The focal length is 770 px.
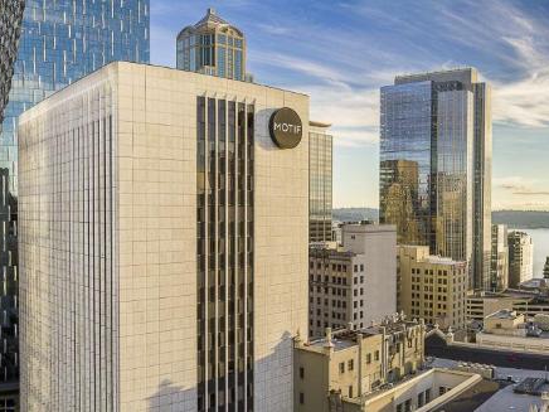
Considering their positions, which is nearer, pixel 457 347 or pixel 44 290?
pixel 44 290

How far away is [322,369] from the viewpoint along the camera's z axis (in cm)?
4913

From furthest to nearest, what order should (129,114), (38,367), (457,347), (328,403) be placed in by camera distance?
(457,347) > (38,367) > (328,403) > (129,114)

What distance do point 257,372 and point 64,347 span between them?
1263cm

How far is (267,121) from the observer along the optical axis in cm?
4701

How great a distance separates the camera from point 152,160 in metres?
41.3

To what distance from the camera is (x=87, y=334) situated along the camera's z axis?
4431 centimetres

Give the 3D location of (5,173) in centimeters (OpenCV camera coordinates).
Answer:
(-2709, -331, 7882)

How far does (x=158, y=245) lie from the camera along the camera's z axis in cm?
4179

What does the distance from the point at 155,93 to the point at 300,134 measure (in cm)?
1123

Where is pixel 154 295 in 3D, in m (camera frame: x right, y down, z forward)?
(-6.48, 4.82, 41.76)

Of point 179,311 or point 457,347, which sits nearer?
point 179,311

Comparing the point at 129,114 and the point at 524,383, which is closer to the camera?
the point at 129,114

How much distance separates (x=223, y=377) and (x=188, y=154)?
43.6ft

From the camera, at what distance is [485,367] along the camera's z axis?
209 ft

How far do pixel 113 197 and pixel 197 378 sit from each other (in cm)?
1164

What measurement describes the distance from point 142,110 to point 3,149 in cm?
4360

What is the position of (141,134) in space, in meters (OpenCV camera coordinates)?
(-6.95, -3.77, 40.60)

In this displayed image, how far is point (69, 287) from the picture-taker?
159ft

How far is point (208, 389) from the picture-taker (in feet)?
146

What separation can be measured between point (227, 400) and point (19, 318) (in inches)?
1245

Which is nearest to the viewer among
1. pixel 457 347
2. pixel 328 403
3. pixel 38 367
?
pixel 328 403

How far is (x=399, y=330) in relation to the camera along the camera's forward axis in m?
62.5
